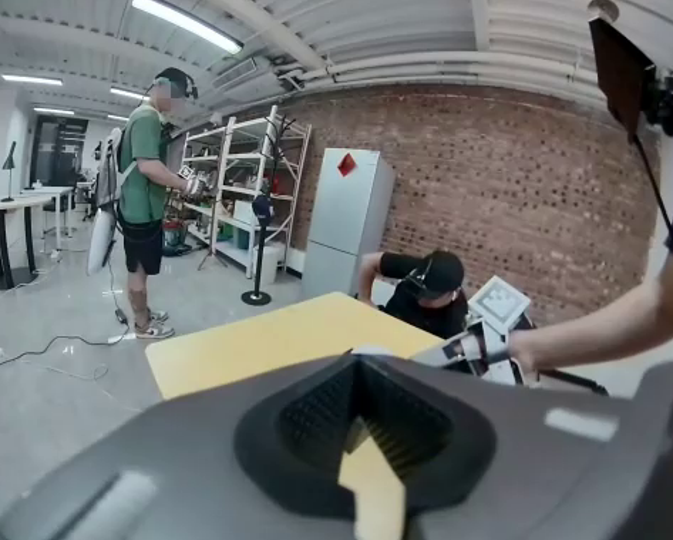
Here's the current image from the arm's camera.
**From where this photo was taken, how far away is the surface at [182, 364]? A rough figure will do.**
Depth: 0.32 meters.

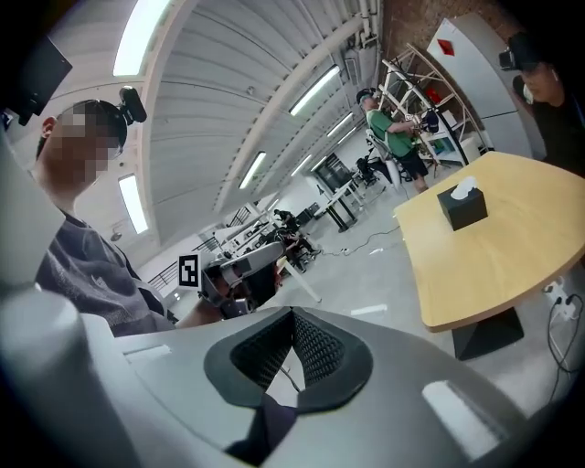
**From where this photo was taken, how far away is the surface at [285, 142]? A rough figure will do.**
Depth: 3.50 meters.

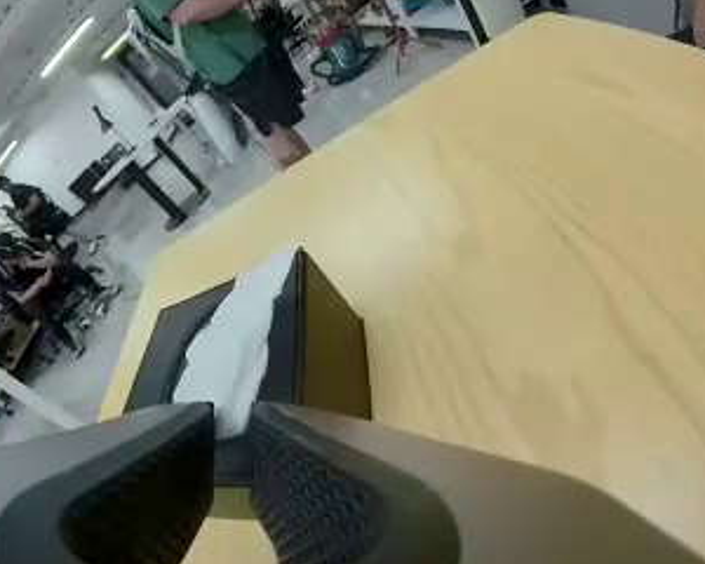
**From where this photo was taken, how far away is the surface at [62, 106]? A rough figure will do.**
Depth: 3.21 meters.

